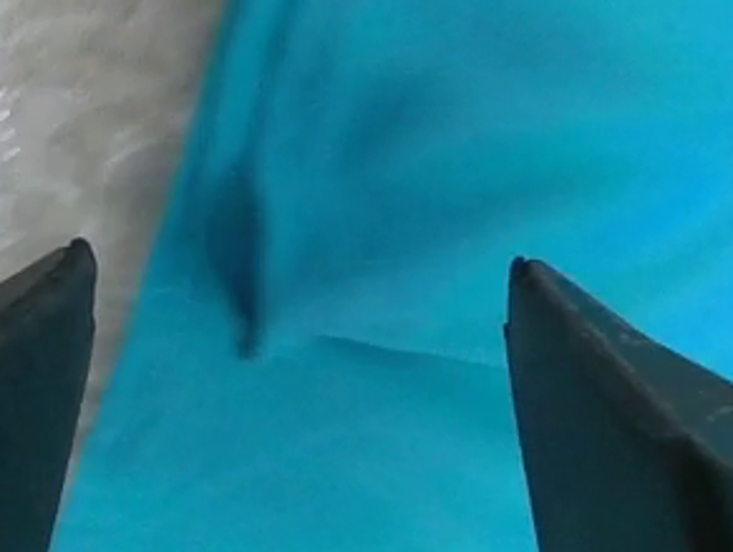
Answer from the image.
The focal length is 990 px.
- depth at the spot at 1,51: 7.9 inches
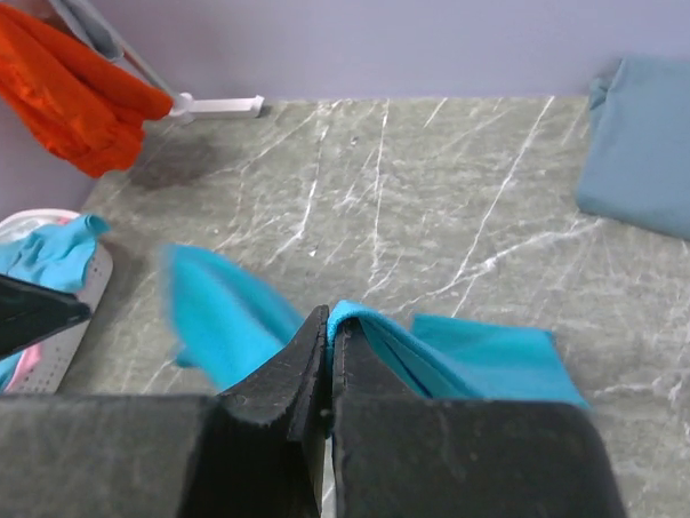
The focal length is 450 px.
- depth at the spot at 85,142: 23.8 inches
